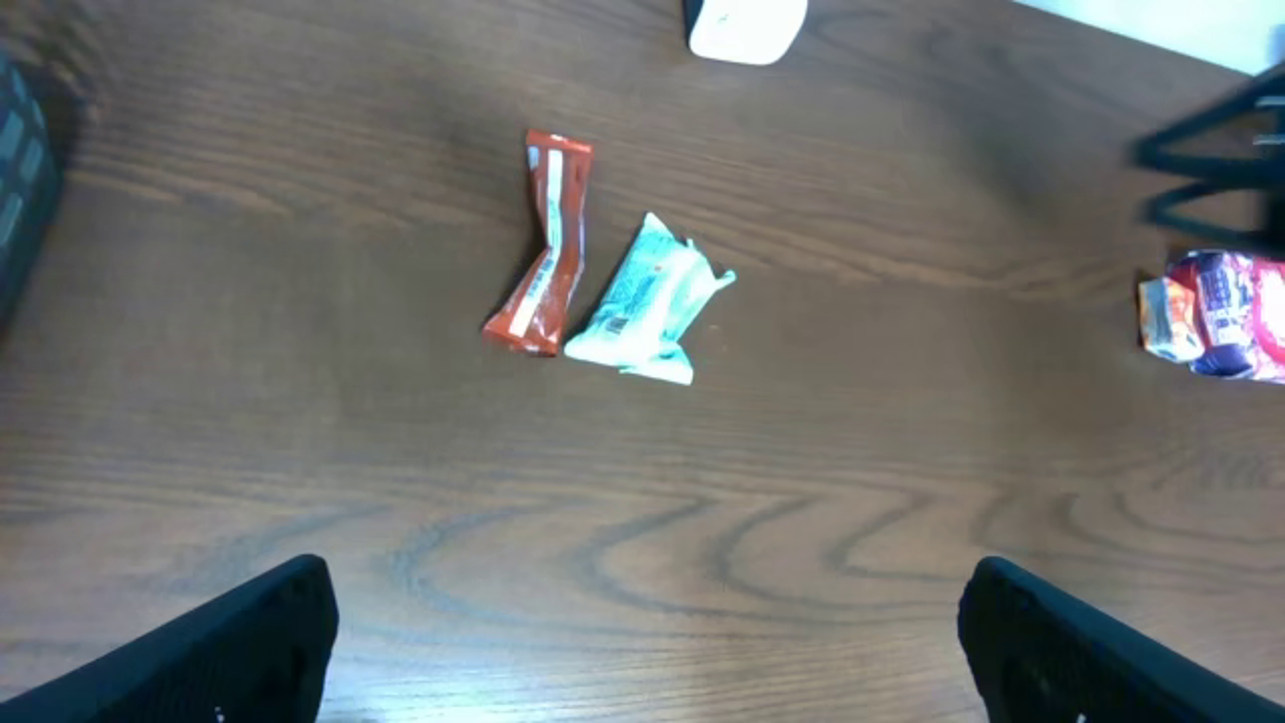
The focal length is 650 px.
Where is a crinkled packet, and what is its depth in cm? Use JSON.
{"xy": [667, 282], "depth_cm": 44.9}
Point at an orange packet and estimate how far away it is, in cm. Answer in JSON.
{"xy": [529, 324], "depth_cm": 43.1}
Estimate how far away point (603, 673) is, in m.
0.414
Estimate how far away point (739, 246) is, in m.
0.519
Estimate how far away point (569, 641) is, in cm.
41.1
